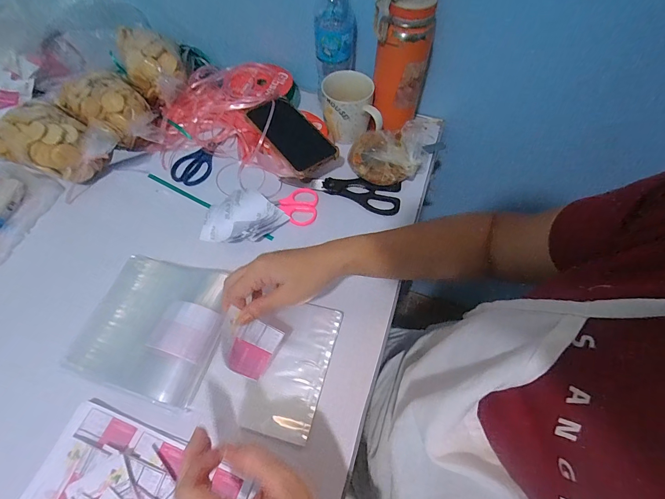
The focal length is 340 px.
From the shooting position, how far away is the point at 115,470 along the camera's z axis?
34.1cm

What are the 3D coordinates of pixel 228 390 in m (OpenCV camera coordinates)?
(-0.118, 0.159, 0.381)

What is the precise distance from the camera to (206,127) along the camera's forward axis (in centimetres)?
60.2

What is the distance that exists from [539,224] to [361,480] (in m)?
0.382

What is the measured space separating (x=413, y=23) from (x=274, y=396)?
493 millimetres

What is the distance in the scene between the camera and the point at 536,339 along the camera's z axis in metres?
0.236

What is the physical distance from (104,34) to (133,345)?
0.629 m

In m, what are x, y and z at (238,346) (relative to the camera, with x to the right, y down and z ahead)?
(-0.100, 0.104, 0.358)

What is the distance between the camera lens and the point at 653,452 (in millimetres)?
180

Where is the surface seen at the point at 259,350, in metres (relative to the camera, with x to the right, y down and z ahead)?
(-0.081, 0.112, 0.372)

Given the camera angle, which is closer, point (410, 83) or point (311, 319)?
point (311, 319)

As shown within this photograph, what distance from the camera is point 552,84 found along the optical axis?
50.0cm

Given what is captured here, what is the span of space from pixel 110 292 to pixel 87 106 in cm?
30.5

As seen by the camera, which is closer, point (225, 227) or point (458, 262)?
point (458, 262)

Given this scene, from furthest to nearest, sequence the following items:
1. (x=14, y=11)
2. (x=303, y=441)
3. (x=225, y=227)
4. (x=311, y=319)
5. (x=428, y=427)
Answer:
1. (x=14, y=11)
2. (x=225, y=227)
3. (x=311, y=319)
4. (x=303, y=441)
5. (x=428, y=427)

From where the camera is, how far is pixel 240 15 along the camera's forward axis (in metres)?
0.613

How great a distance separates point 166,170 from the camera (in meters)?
0.558

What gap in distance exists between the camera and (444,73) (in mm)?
549

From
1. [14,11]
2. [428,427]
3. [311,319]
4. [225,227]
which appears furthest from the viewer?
[14,11]

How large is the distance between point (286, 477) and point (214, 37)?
2.464ft

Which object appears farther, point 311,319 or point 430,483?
point 311,319

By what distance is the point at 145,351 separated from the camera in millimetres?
381

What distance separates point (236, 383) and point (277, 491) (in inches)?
6.23
